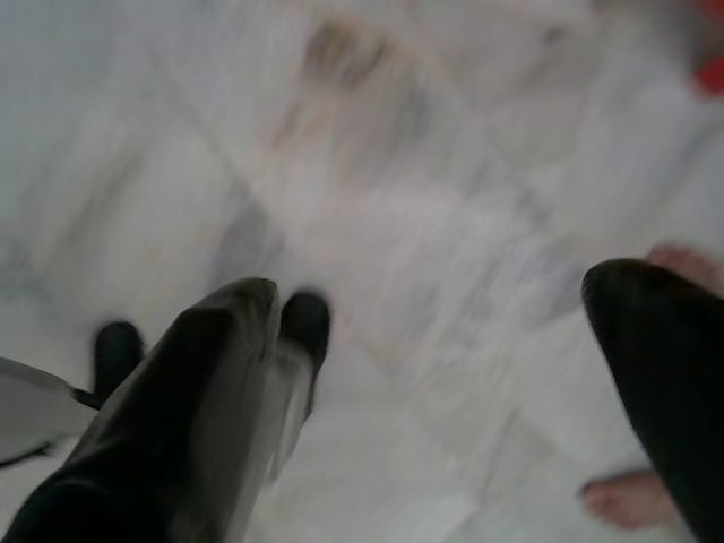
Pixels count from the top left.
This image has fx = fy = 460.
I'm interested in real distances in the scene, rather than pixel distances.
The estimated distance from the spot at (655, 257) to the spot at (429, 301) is 34 cm.
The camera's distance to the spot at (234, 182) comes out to 64 cm.
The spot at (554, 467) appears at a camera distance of 69 cm.
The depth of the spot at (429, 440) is 68 cm.
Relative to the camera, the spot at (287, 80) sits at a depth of 63 cm.
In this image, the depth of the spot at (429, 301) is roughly 66 cm.
